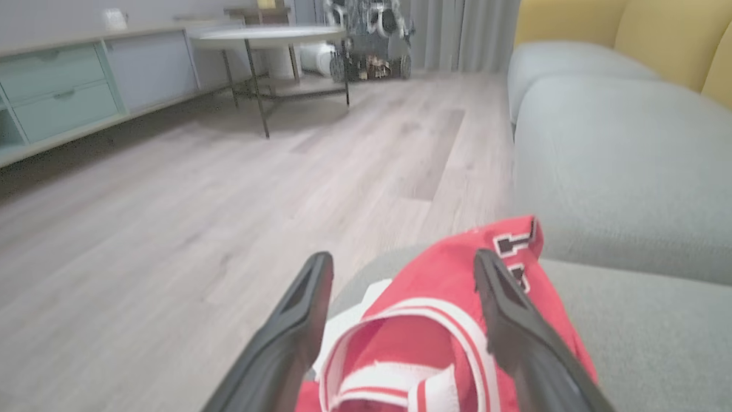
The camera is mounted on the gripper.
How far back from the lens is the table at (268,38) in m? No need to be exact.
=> 1.7 meters
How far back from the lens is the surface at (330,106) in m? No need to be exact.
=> 2.4 meters
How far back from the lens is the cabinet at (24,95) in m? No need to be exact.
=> 1.4 meters
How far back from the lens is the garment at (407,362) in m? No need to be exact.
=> 0.2 meters
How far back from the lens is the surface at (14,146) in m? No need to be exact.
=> 1.4 meters
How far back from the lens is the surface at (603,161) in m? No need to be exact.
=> 0.6 meters
